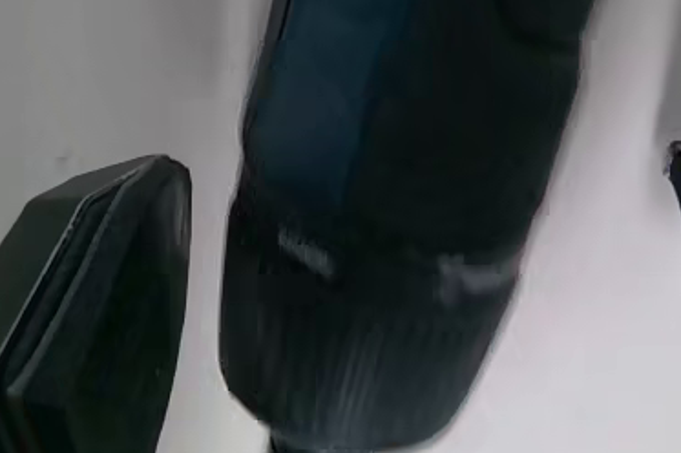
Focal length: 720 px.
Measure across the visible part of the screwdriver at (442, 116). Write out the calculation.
Physical size ≈ 3.5 cm
Endpoints: (258, 64), (555, 149)
Size in pixels = √((555 - 258)² + (149 - 64)²) = 309 px
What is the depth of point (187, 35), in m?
0.10
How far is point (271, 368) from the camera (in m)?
0.09
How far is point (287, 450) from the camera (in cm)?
10.0
